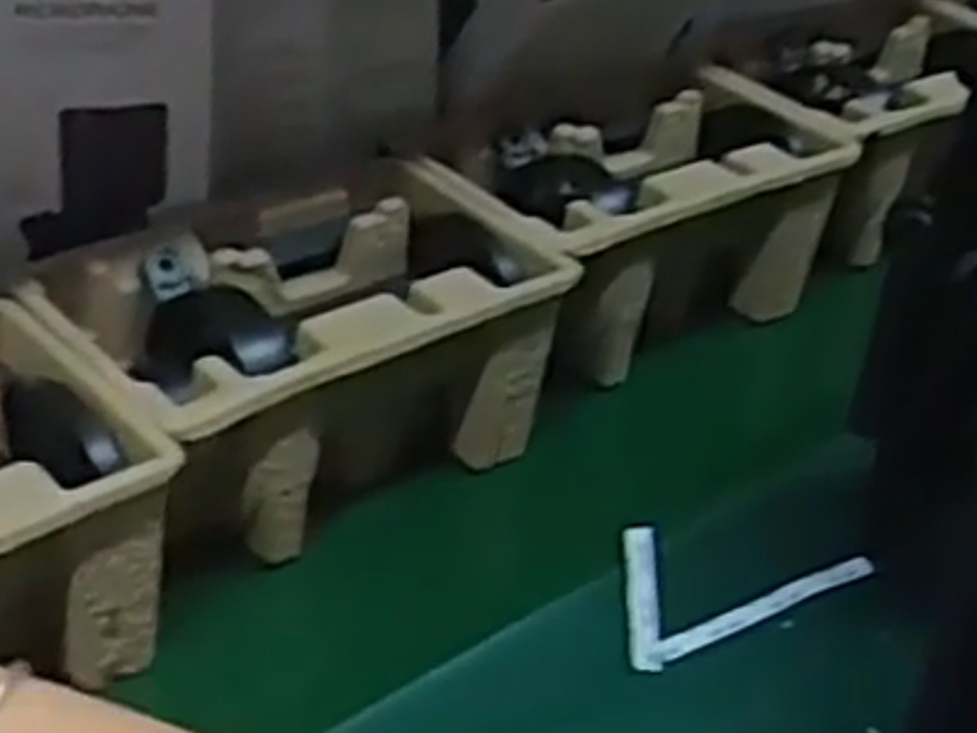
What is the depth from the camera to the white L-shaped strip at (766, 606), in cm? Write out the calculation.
Opposite edges: (623, 570), (874, 570)
Real size across the line of sight: about 11.0 cm
Size in pixels = 874 - 623 = 251 px
Focal length: about 1560 px
Depth = focal length * real size / size in pixels = 1560 * 11.0 / 251 = 68.4 cm
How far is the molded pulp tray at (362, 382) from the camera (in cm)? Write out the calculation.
Opposite edges: (16, 294), (579, 266)
Real size across the line of sight: about 26.3 cm
Size in pixels = sqrt((579 - 16)^2 + (294 - 266)^2) = 564 px
Depth = focal length * real size / size in pixels = 1560 * 26.3 / 564 = 72.7 cm
